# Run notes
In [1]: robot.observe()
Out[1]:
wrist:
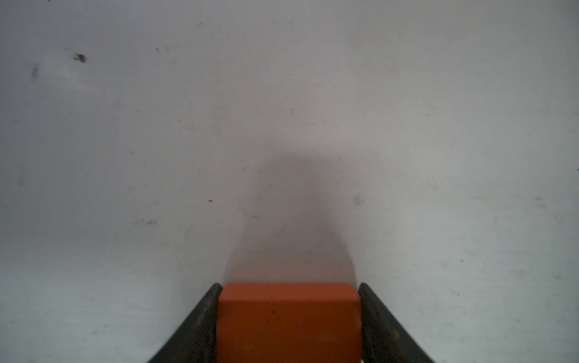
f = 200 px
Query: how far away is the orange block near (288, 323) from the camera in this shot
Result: ~8.0 cm
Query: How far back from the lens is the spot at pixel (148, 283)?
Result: ~9.8 cm
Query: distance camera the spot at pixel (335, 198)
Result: ~9.8 cm
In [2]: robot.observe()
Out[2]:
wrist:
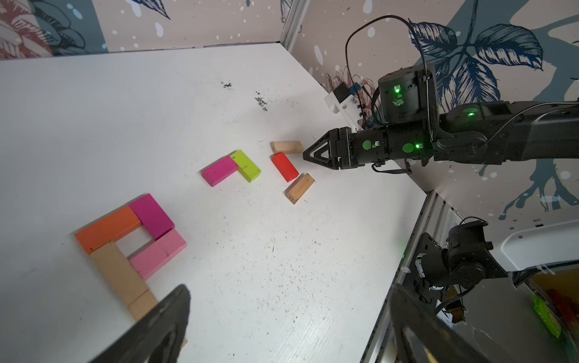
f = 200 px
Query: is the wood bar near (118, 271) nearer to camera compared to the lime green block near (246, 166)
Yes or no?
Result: yes
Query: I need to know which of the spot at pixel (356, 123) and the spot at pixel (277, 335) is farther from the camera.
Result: the spot at pixel (356, 123)
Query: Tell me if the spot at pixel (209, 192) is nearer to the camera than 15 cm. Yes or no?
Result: no
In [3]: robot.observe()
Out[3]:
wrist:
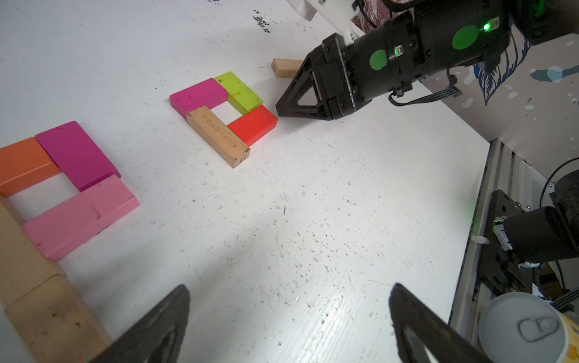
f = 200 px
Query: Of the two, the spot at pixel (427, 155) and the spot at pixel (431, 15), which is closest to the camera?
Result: the spot at pixel (431, 15)
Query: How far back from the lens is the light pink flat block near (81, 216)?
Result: ~15.0 cm
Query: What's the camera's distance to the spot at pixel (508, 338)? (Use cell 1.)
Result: ~9.5 cm
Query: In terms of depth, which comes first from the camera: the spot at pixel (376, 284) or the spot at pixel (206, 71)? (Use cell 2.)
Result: the spot at pixel (376, 284)
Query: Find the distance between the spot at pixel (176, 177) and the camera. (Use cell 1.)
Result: ~9.9 cm
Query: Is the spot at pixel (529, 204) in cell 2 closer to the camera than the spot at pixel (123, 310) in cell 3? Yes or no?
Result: no
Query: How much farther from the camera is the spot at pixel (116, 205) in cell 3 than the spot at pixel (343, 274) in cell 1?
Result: 6.4 cm
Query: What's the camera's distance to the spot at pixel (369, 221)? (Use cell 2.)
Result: ~47.1 cm
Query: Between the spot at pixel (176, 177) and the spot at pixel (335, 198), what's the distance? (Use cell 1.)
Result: ~7.8 cm
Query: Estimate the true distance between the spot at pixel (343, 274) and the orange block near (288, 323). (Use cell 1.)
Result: ~3.3 cm
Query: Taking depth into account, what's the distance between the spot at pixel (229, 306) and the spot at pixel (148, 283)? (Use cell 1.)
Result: ~4.8 cm
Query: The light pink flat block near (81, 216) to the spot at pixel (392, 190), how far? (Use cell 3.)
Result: ~33.4 cm
